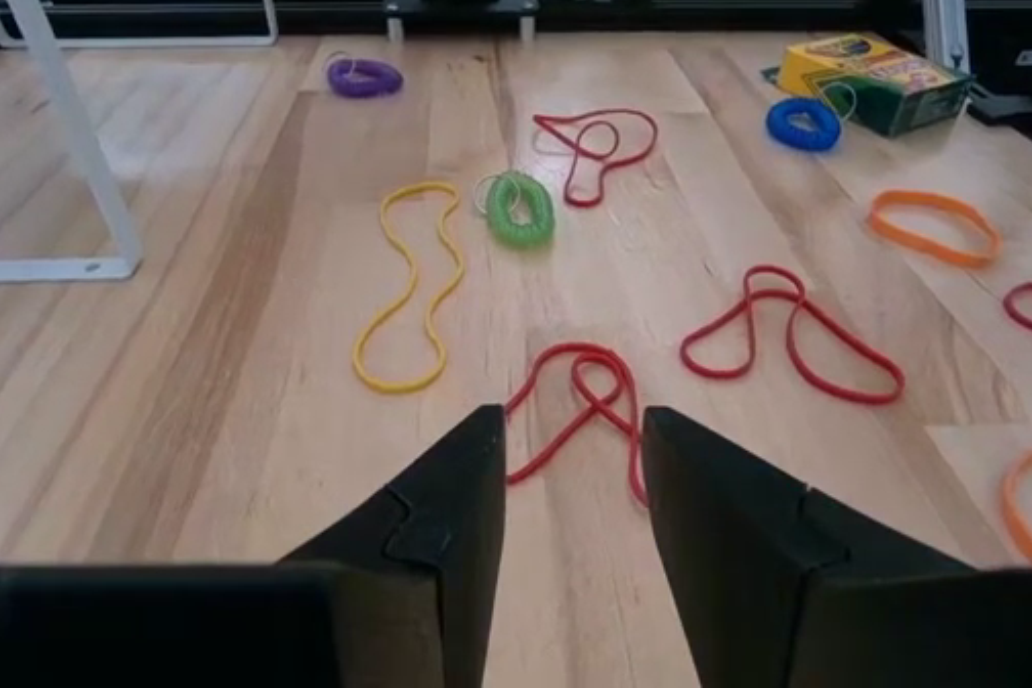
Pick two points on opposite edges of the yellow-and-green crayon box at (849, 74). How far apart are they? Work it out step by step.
Real size ≈ 11.6 cm
Edge pixels: (786, 50), (954, 116)
Size in the image = √((954 − 786)² + (116 − 50)²) = 180 px
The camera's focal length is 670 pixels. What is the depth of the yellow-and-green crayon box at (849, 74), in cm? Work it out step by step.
Distance from the camera = focal length × real size / size in the image = 670 × 11.6 / 180 = 43.2 cm
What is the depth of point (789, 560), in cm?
6.0
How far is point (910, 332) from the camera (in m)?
0.275
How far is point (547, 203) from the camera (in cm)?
33.4
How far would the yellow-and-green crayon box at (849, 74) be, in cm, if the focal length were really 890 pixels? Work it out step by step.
Distance from the camera = focal length × real size / size in the image = 890 × 11.6 / 180 = 57.4 cm
